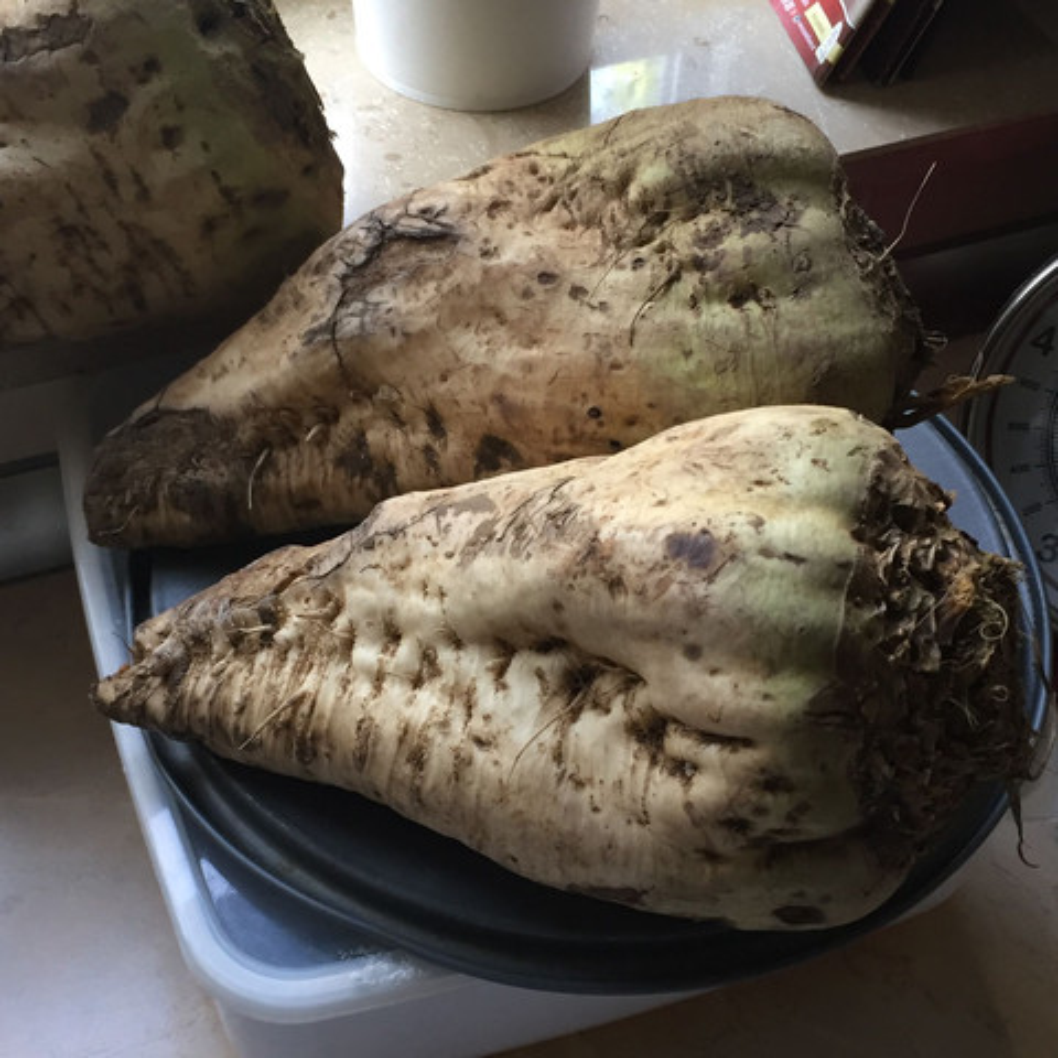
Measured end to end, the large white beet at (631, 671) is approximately 9.8 inches.
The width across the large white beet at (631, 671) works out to 5.0 inches.
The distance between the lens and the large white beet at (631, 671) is 21.2 inches.
